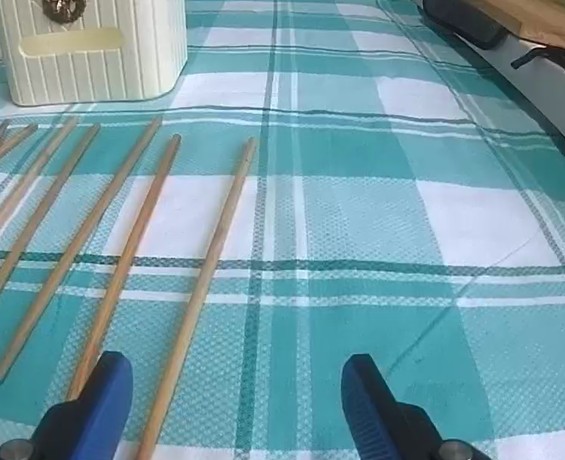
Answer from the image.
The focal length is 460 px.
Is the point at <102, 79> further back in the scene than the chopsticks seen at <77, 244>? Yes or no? Yes
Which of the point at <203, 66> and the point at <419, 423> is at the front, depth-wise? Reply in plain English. The point at <419, 423> sits closer.
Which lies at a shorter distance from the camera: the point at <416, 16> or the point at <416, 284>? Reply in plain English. The point at <416, 284>.
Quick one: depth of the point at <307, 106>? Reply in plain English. Its depth is about 36.1 cm.
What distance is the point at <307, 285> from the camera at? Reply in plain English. The depth is 21.3 cm.
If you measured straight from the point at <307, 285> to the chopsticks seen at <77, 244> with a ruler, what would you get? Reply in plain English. It's about 11.8 cm.
